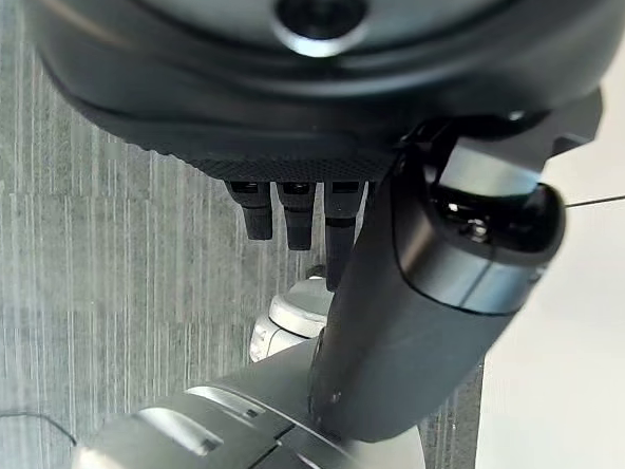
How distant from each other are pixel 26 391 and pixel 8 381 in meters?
0.04

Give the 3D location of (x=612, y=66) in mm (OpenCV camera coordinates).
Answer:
(329, -184, 338)

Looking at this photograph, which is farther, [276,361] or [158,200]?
[158,200]

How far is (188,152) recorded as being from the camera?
6.9cm

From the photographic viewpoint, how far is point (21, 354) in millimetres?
636

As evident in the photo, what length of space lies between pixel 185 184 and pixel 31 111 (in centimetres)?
30.9

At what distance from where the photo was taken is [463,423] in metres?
0.61

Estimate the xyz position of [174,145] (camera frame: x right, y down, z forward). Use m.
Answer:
(-0.028, -0.018, 0.066)

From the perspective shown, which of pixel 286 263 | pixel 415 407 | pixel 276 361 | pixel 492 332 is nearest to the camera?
pixel 492 332

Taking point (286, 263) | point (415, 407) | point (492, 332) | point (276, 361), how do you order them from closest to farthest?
1. point (492, 332)
2. point (415, 407)
3. point (276, 361)
4. point (286, 263)

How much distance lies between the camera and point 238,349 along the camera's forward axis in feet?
2.04

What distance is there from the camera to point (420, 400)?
3.13 inches

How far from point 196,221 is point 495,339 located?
60.0cm

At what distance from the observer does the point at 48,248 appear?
0.62 m

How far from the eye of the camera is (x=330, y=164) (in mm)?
77

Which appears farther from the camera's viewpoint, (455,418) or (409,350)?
(455,418)

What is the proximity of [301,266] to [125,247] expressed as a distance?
1.093 ft

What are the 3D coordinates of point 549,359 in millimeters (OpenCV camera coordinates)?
(308, 163, 403)

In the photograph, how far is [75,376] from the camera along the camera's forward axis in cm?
63.6

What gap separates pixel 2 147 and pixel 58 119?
12.0 centimetres

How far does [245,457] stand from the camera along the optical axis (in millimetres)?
81

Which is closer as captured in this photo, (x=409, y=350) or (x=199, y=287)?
(x=409, y=350)

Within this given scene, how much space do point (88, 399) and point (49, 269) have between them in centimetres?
26.6
